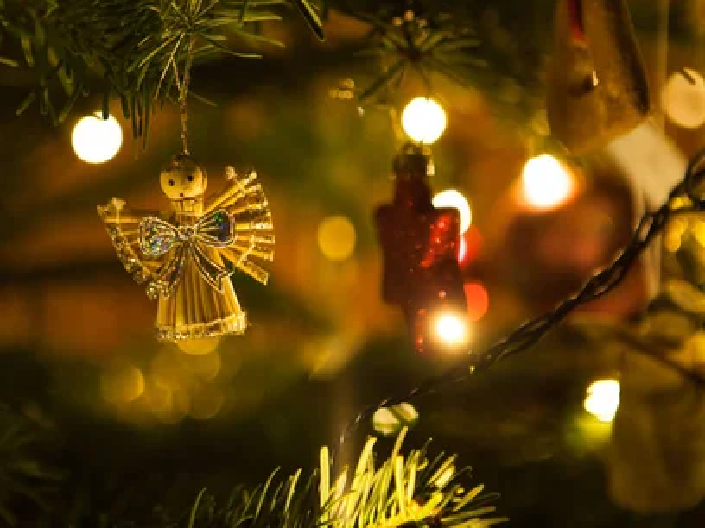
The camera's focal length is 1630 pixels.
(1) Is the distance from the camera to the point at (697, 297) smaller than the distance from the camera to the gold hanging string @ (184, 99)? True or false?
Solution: False.
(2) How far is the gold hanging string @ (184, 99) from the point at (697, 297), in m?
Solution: Roughly 0.230 metres in a straight line.
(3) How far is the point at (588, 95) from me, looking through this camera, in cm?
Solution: About 55.7 centimetres from the camera.
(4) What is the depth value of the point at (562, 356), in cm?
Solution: It's roughly 77.9 centimetres from the lens.
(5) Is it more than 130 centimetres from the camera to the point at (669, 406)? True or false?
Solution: False.
